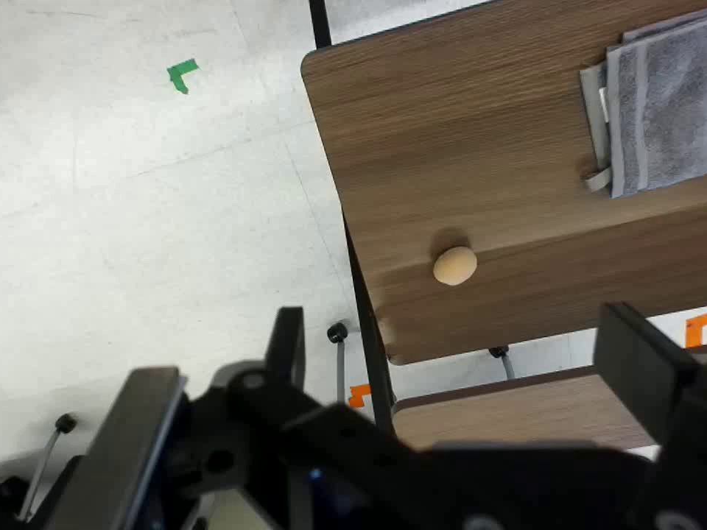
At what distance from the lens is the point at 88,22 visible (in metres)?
1.187

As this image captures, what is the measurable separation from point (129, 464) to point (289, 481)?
1.05 inches

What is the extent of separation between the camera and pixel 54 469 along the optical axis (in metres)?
2.057

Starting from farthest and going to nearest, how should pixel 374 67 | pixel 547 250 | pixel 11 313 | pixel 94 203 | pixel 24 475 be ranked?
pixel 24 475 → pixel 11 313 → pixel 94 203 → pixel 547 250 → pixel 374 67

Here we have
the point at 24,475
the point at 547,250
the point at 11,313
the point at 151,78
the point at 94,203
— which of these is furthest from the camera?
the point at 24,475

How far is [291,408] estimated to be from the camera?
0.105 meters

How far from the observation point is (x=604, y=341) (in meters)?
0.157

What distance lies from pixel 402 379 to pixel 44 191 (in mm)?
1232

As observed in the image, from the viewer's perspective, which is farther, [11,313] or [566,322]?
[11,313]

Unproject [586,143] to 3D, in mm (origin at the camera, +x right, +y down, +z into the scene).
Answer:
(258, -135, 595)

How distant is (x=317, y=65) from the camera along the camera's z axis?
0.559 m

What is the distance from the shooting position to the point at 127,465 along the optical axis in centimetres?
8.9

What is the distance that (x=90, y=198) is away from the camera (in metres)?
1.433

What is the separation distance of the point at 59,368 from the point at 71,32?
1.074 m

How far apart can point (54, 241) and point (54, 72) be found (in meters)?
0.477

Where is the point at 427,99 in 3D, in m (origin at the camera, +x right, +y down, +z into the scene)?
(0.079, -0.177, 0.573)

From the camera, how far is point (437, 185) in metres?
0.627

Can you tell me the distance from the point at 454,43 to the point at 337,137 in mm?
155

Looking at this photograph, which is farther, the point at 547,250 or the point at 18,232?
the point at 18,232

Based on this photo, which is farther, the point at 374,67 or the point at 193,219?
the point at 193,219

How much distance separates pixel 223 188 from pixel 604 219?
1014 millimetres

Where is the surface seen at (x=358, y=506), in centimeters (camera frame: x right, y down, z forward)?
(0.1, 3.6, 8.0)

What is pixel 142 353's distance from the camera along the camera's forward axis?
1.741 meters
